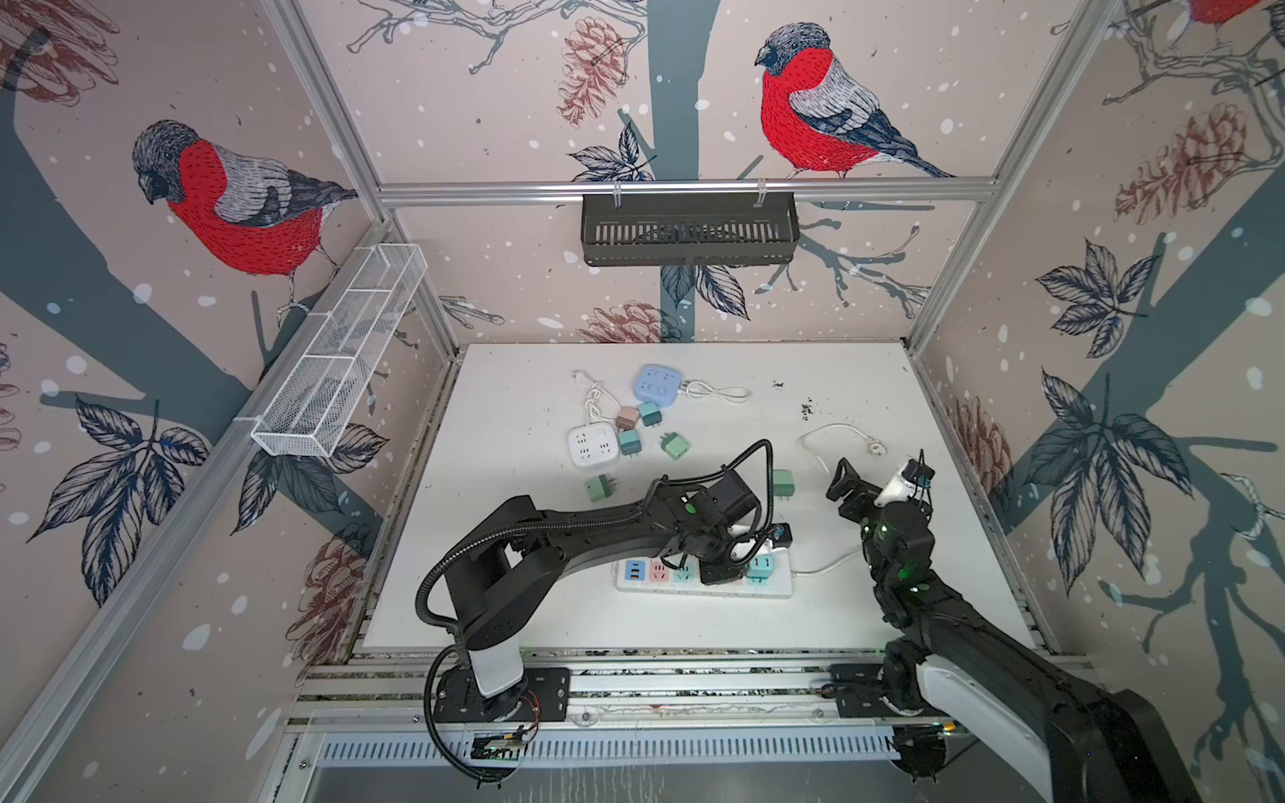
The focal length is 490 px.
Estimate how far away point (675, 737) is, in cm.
72.0
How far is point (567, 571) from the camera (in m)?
0.486
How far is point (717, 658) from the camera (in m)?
0.804
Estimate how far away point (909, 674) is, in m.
0.652
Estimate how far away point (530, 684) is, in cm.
75.4
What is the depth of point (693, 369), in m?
1.196
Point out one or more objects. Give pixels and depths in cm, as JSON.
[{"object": "teal plug adapter", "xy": [630, 443], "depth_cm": 102.4}, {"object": "pink plug adapter", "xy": [628, 415], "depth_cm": 108.0}]
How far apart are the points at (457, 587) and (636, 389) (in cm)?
69.6
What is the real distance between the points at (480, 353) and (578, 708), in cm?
82.8
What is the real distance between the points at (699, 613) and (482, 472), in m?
0.517
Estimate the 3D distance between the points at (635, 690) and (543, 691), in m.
0.142
